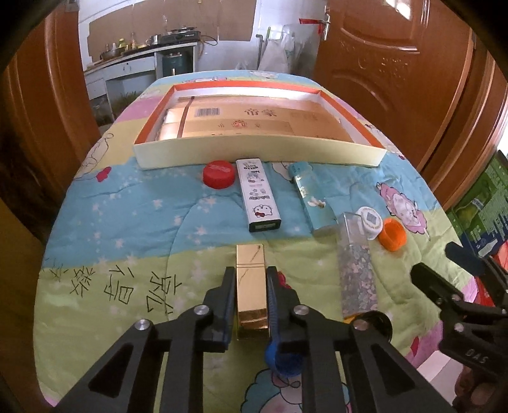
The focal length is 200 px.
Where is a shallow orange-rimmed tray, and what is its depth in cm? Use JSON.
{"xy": [254, 152], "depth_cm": 18.8}
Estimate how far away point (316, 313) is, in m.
0.075
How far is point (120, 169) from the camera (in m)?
0.177
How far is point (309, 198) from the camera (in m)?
0.163
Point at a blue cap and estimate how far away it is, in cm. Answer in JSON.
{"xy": [283, 359], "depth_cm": 8.1}
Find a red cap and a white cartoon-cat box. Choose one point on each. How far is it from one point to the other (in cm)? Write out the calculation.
Red cap: at (219, 174), depth ≈ 16.9 cm
White cartoon-cat box: at (259, 197), depth ≈ 15.7 cm
Offset across the image ≈ 4.2 cm
Depth offset = 16.9 - 15.7 = 1.2 cm
Distance = sqrt(offset across the image^2 + depth offset^2) = sqrt(4.2^2 + 1.2^2) = 4.4 cm
